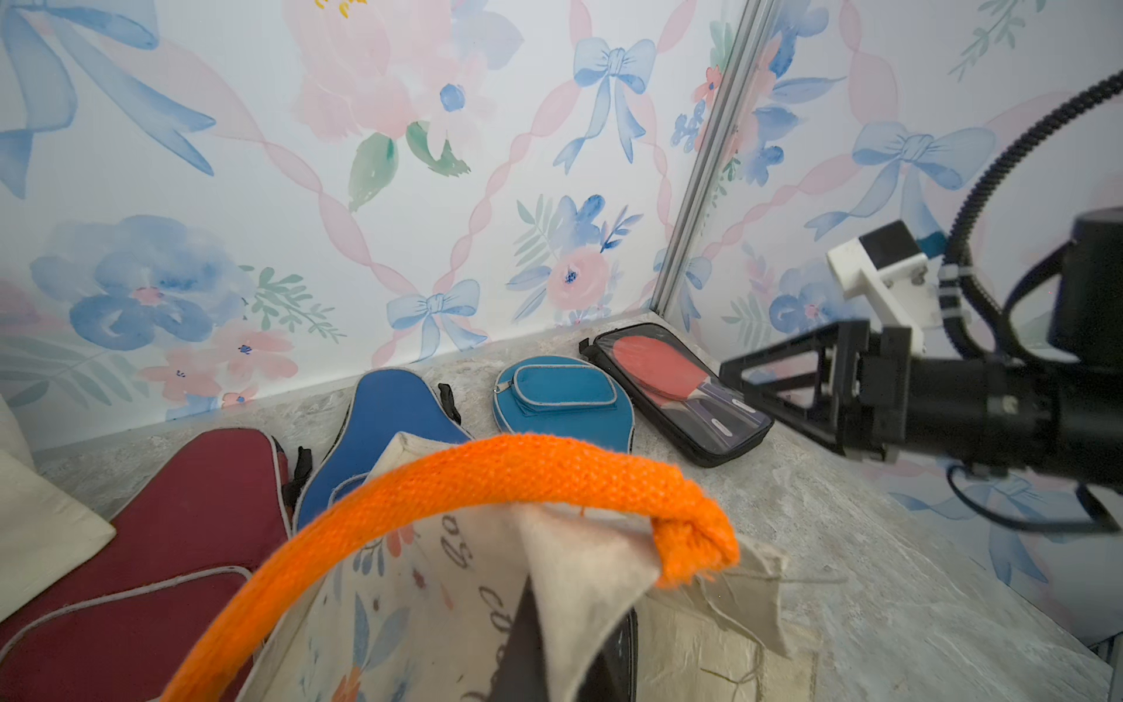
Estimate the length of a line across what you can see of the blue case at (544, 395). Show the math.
Real size: about 19.1 cm
Edges: (494, 387), (632, 411)
Apparent size = sqrt((632 - 494)^2 + (411 - 387)^2) = 140 px
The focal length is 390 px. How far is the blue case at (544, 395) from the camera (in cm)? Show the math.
Distance from the camera = focal length * real size / apparent size = 390 * 19.1 / 140 = 53.2 cm
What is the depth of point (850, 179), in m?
0.56
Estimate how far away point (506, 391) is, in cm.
53.6
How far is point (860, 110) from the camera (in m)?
0.54
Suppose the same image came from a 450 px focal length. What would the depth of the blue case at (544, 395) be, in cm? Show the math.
Distance from the camera = focal length * real size / apparent size = 450 * 19.1 / 140 = 61.4 cm
